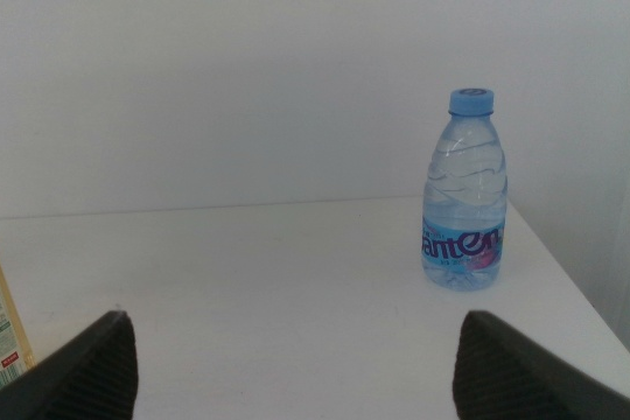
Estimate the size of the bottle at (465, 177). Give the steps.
Physical size ≈ 16.5 cm
Endpoints: (459, 290), (471, 88)
Size in pixels = √((471 − 459)² + (290 − 88)²) = 202 px
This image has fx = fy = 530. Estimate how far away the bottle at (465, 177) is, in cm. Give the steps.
Depth = focal length × physical size ÷ size in pixels = 530 × 16.5 ÷ 202 = 43.3 cm
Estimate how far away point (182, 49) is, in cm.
56.7
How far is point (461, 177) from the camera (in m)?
0.416
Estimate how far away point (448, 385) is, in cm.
35.2
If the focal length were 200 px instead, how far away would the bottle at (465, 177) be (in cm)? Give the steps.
Depth = focal length × physical size ÷ size in pixels = 200 × 16.5 ÷ 202 = 16.3 cm
